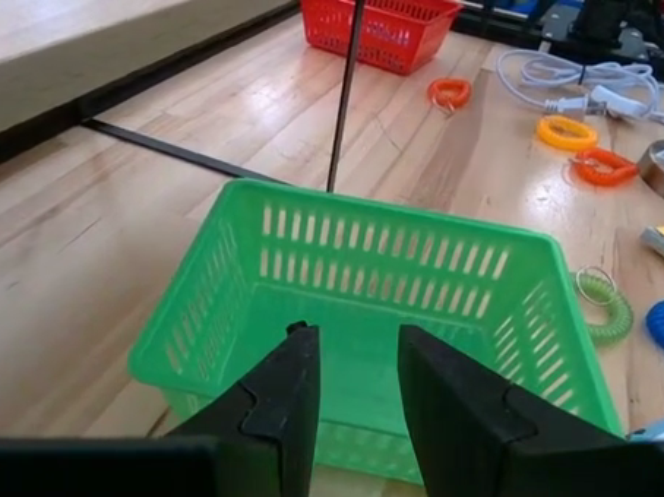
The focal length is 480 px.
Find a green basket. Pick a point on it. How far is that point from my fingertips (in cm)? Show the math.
Where the fingertips would meet: at (362, 350), depth ~ 11.0 cm
Green basket: at (359, 265), depth ~ 23.7 cm
Forward = object depth - fingertip depth = 23.7 - 11.0 = 12.7 cm
Right of the fingertips ~ 1.0 cm
Down from the fingertips ~ -2.0 cm
Total distance = sqrt(forward**2 + right**2 + down**2) = sqrt(12.7**2 + 1.0**2 + (-2.0)**2) = 12.9 cm
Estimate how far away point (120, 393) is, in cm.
20.3
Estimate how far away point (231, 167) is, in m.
0.340
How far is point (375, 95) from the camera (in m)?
0.458
